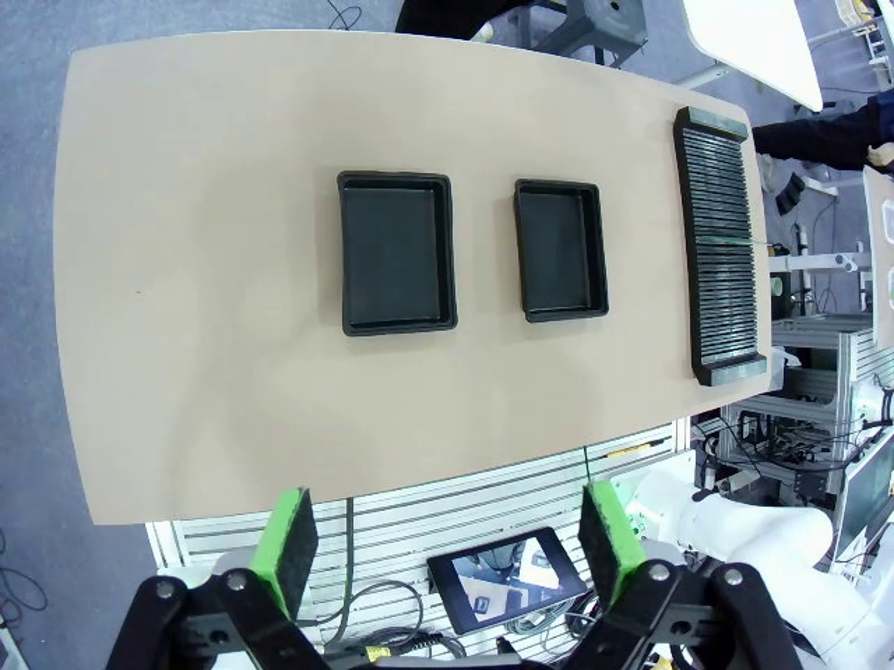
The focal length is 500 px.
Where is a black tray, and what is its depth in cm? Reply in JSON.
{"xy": [398, 289], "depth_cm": 60.7}
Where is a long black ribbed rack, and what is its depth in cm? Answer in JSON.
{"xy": [708, 140], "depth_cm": 77.0}
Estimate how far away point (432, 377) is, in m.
0.63
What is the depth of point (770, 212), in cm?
221.0
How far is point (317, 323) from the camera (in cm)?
57.5
